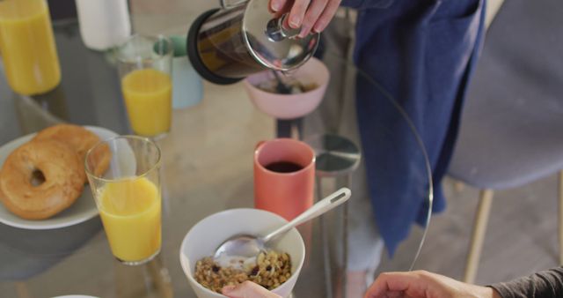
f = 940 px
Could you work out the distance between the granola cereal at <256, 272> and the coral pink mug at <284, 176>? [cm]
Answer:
approximately 12 cm
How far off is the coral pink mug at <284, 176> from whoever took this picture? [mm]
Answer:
approximately 1116 mm
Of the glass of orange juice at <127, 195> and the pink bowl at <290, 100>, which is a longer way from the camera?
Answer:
the pink bowl
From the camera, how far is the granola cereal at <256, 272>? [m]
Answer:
approximately 1.07 m
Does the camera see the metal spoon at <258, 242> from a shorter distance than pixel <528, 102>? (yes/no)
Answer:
yes
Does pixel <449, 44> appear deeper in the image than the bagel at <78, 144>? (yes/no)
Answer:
yes
